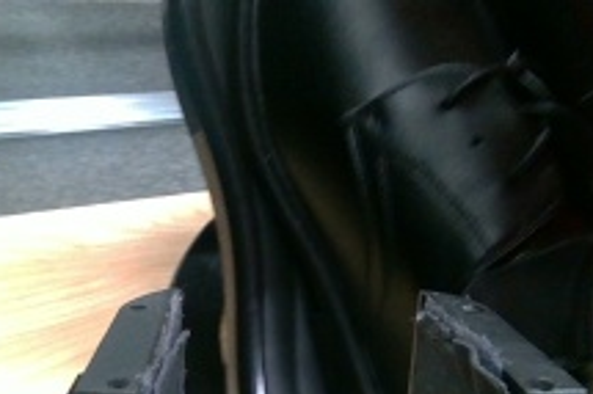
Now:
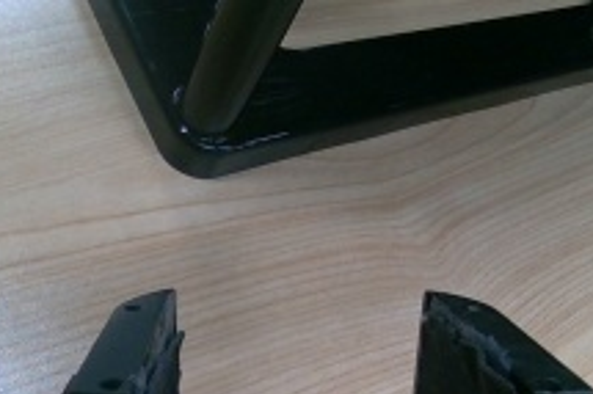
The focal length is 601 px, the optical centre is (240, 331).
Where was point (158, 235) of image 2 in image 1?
out of view
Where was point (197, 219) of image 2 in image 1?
out of view
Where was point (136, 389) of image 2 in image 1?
on the gripper
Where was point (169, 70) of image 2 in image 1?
out of view
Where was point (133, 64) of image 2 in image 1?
out of view
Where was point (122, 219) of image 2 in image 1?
out of view
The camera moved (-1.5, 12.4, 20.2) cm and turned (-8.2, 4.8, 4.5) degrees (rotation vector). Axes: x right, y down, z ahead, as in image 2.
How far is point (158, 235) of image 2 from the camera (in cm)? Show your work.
Same point in image 1: out of view, so can't triangulate
Estimated depth ~ 15.9 cm
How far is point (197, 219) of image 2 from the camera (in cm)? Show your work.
Same point in image 1: out of view, so can't triangulate
Estimated depth ~ 16.5 cm
